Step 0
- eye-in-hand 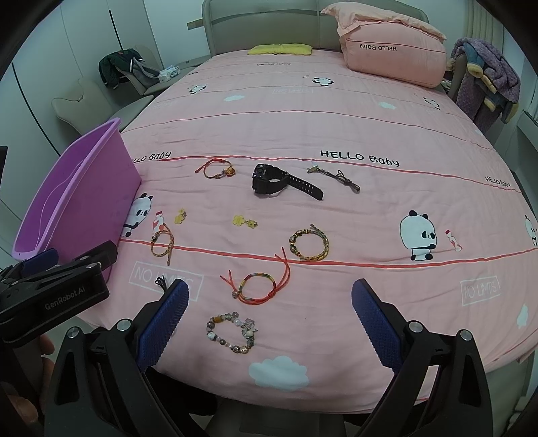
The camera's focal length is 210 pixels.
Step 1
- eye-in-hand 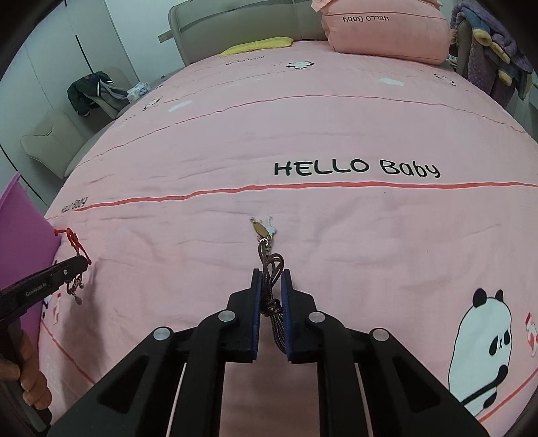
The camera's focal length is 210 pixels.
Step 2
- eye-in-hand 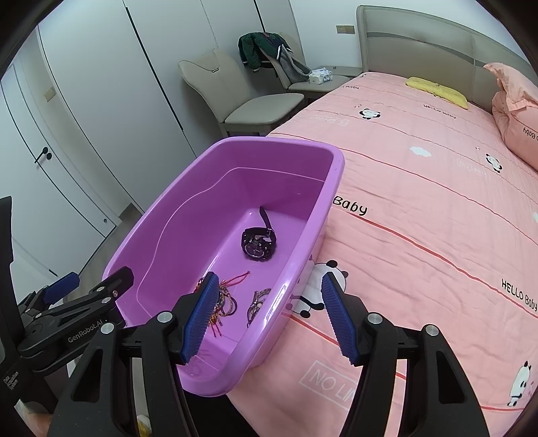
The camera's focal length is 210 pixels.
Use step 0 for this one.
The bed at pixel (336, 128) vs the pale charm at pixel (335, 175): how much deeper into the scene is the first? Around 4.0 inches.
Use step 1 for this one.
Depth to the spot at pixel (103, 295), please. Around 6.5 inches.
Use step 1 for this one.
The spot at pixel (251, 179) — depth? Around 8.5 inches.
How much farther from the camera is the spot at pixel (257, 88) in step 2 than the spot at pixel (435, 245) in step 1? 49.3 inches.
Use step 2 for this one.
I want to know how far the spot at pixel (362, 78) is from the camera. Around 41.1 inches.
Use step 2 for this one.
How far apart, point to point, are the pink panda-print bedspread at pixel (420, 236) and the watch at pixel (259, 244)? Around 13.3 inches.
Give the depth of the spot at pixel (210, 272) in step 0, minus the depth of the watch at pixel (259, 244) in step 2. -2.6 inches.
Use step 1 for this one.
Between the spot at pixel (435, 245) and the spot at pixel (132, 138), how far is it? Around 25.3 inches.
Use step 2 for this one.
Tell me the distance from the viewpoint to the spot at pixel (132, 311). Around 9.6 inches.
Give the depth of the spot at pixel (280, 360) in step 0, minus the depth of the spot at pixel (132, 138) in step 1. -7.5 inches.
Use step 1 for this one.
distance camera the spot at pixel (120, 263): Around 7.3 inches.
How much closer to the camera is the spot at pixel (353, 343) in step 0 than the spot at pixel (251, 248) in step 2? 6.4 inches.
